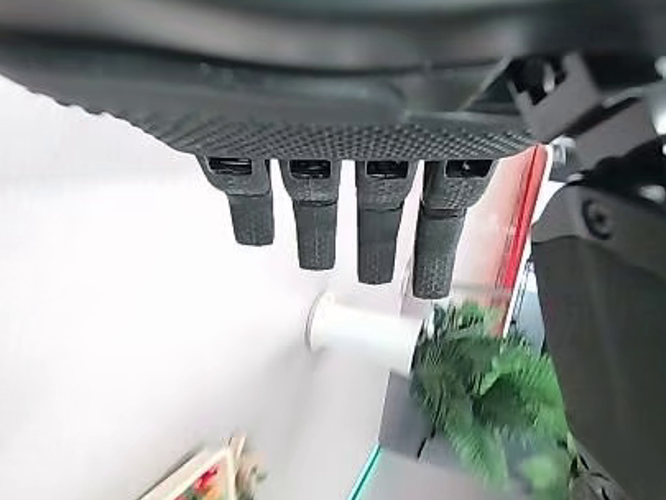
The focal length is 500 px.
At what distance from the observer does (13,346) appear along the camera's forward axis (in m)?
0.785

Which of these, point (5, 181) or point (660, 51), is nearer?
point (660, 51)

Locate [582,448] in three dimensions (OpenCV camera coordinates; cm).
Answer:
(4.4, 3.4, 8.3)

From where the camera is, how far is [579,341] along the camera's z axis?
74mm

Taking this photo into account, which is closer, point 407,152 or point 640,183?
point 640,183

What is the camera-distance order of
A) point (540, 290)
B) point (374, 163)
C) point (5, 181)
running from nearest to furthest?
1. point (540, 290)
2. point (374, 163)
3. point (5, 181)

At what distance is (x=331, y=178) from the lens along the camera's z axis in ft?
0.441

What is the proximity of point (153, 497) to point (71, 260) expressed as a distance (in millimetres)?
633

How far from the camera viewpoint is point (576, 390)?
8.0cm

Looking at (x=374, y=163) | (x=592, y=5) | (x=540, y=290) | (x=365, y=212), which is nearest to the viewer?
(x=592, y=5)

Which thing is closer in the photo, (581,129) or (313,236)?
(581,129)

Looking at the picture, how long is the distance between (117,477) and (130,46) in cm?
120.5

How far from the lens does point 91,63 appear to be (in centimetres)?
5.6

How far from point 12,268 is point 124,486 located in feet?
1.894

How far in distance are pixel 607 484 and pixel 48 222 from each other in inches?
35.44

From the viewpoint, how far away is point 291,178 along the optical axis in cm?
13.3

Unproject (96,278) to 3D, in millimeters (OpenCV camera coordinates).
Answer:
(-435, 54, 925)

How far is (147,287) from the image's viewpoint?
1.049 metres

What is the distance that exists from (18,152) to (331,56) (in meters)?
0.853

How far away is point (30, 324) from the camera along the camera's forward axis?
0.811 metres

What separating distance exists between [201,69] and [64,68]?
0.015m

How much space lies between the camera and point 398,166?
0.114m

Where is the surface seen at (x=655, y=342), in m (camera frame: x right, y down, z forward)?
(0.040, 0.012, 0.061)
